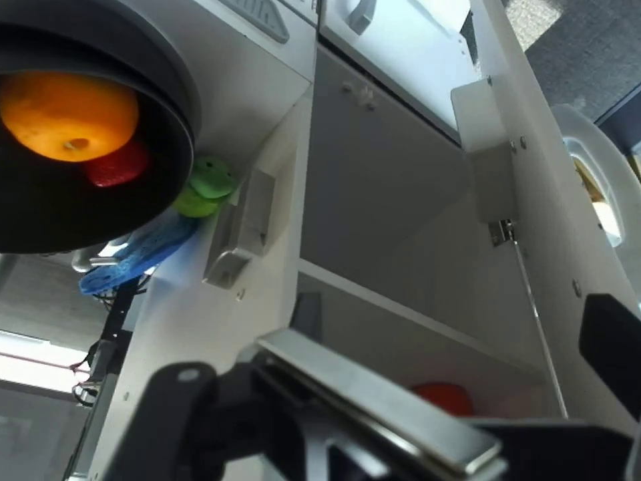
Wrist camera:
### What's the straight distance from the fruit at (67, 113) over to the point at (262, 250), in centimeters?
14.4 cm

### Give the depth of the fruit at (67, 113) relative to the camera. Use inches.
12.2 in

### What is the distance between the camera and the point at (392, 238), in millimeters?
605 mm

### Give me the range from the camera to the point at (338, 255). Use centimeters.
63.5 cm

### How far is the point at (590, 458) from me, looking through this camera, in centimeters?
8.1 cm

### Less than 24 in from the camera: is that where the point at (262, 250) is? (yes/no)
Yes

